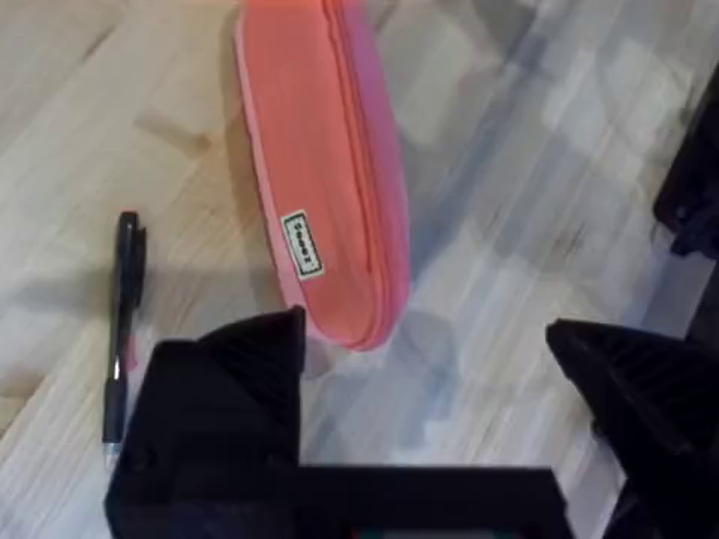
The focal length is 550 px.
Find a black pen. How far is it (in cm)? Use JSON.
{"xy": [129, 234], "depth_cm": 30.2}
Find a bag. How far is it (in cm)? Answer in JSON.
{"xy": [319, 119], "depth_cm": 25.3}
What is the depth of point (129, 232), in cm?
30.2
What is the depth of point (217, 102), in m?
0.331
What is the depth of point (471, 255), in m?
0.363
